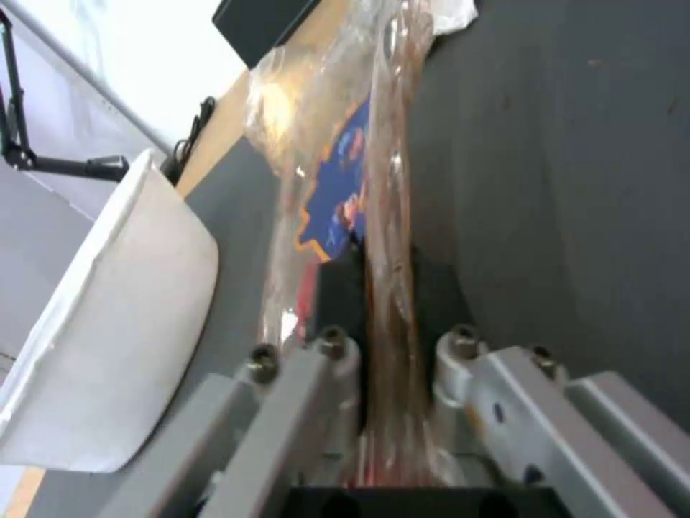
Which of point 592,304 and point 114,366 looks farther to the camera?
point 114,366

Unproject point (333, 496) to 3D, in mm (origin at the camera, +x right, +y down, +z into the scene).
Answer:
(-2, 30, 59)

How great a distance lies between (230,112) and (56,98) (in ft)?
1.74

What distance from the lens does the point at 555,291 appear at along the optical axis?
0.12 m

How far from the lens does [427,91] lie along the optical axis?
204 mm

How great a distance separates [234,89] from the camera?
73.3cm

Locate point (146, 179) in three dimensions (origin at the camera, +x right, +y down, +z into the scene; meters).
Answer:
(-0.157, -0.047, 0.275)

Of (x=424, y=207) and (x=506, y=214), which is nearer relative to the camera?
(x=506, y=214)

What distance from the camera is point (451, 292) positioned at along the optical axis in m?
0.11

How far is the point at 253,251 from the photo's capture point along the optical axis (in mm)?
290

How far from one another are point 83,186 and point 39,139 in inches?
5.90

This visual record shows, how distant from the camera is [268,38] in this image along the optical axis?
573mm

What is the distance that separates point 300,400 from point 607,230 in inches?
4.20

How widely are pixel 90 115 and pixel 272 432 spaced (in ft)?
3.43

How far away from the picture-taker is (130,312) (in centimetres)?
24.2

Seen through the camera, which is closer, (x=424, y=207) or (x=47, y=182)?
(x=424, y=207)

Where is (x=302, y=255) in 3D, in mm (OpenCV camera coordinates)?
(-19, -1, 151)

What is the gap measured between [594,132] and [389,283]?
91 millimetres

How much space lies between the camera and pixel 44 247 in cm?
99.3

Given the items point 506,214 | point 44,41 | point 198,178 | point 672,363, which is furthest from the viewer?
point 44,41

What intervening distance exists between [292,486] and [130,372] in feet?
0.76

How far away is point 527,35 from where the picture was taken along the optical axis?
17.1cm

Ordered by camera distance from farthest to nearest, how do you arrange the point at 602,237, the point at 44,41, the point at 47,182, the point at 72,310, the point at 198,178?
the point at 47,182 > the point at 44,41 > the point at 198,178 > the point at 72,310 > the point at 602,237
